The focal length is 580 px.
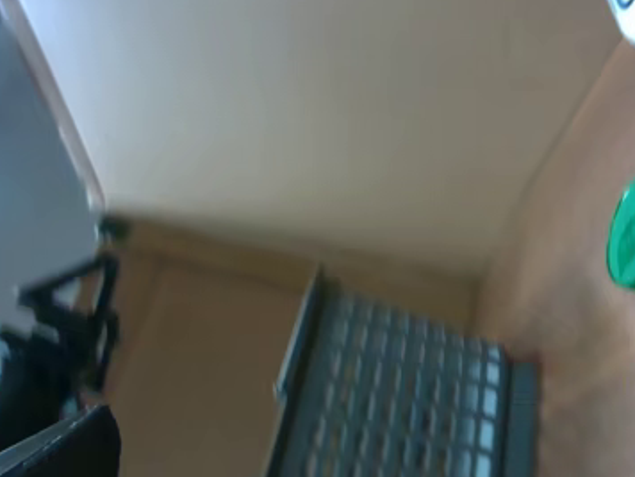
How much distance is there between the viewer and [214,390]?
1.078 meters

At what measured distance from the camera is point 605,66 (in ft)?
2.131

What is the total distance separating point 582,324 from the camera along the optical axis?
547 millimetres

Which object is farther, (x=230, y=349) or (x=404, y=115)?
(x=230, y=349)

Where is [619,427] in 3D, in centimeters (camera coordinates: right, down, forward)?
(23.6, 14.8, 42.6)

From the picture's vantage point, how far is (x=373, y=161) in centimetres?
91.8

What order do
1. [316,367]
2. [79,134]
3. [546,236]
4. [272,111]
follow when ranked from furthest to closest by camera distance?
[79,134] > [272,111] > [546,236] > [316,367]

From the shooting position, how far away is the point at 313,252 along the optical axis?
121.8cm

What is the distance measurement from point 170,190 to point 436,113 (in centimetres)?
56.7

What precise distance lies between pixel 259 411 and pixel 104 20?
0.673 meters

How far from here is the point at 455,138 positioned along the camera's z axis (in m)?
0.826

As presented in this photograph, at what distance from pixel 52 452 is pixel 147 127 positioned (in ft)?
3.148

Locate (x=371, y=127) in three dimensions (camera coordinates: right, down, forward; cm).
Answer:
(8.2, -16.4, 85.2)

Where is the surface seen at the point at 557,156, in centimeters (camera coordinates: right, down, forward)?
(33.9, -11.6, 77.9)

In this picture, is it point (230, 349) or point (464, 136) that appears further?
point (230, 349)

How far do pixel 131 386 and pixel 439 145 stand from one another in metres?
0.689

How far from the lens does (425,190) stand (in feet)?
3.120

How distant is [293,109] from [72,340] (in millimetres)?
510

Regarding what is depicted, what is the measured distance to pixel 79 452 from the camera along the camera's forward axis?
8.9cm

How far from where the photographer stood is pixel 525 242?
0.845m

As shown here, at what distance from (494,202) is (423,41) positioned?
0.345 metres

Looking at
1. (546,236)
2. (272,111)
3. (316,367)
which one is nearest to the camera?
(316,367)

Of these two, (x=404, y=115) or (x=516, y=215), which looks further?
(x=516, y=215)
